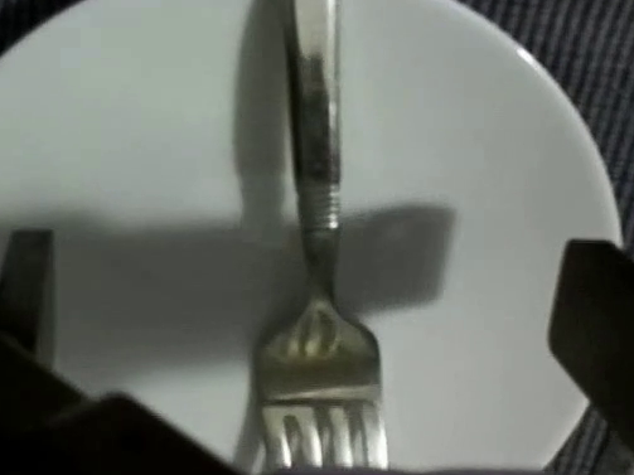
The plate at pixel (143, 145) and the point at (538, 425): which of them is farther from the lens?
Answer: the point at (538, 425)
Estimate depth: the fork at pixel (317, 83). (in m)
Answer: 0.159 m
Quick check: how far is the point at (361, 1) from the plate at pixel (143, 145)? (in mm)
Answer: 46 mm
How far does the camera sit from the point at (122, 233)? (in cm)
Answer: 17.4 cm
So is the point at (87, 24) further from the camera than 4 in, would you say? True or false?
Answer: true
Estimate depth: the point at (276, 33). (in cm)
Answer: 16.0 cm
